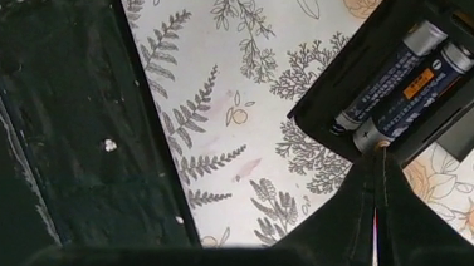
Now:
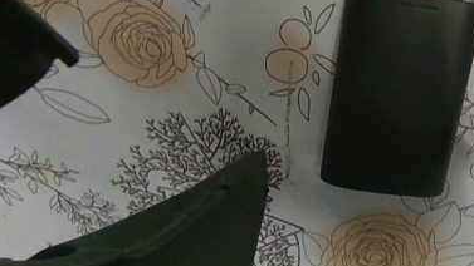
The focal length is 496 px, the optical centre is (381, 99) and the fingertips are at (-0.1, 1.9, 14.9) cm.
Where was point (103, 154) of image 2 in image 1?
[297, 34]
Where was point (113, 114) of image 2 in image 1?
[322, 16]
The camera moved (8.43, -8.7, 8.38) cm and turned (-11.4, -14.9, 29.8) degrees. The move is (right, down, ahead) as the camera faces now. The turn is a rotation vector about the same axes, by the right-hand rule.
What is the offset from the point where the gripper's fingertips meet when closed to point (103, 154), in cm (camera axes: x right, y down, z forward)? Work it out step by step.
Match in image 1: (297, 34)
Lens distortion: small
Without the rotation = (297, 34) rotated by (11.4, 14.9, -29.8) degrees = (373, -45)
Parallax in x = 373 − 103 = 270 px
Pixels from centre = 373 − 381 = -8 px
Depth = (focal length × move right − pixels from centre × move ahead) / parallax = (496 × 8.43 − (-8) × 8.38) / 270 = (4181.28 − (-67.04)) / 270 = 4248.32 / 270 = 15.7 cm
Right of the camera = (x − centre x) × depth / focal length = (103 − 381) × 15.7 / 496 = -8.8 cm
Down from the camera = (y − centre y) × depth / focal length = (154 − 99) × 15.7 / 496 = 1.7 cm
From the fingertips = (right, down, depth) − fingertips = (-8.8, 1.7, 15.7) − (-0.1, 1.9, 14.9) = (-8.7, -0.2, 0.8) cm
Between the fingers? no
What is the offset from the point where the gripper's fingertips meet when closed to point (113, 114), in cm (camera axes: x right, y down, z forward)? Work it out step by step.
Match in image 1: (322, 16)
Lens distortion: small
Without the rotation = (322, 16) rotated by (11.4, 14.9, -29.8) degrees = (385, -76)
Parallax in x = 385 − 113 = 272 px
Pixels from centre = 385 − 381 = 4 px
Depth = (focal length × move right − pixels from centre × move ahead) / parallax = (496 × 8.43 − 4 × 8.38) / 272 = (4181.28 − 33.52) / 272 = 4147.76 / 272 = 15.2 cm
Right of the camera = (x − centre x) × depth / focal length = (113 − 381) × 15.2 / 496 = -8.2 cm
Down from the camera = (y − centre y) × depth / focal length = (114 − 99) × 15.2 / 496 = 0.5 cm
From the fingertips = (right, down, depth) − fingertips = (-8.2, 0.5, 15.2) − (-0.1, 1.9, 14.9) = (-8.1, -1.4, 0.3) cm
Between the fingers? no
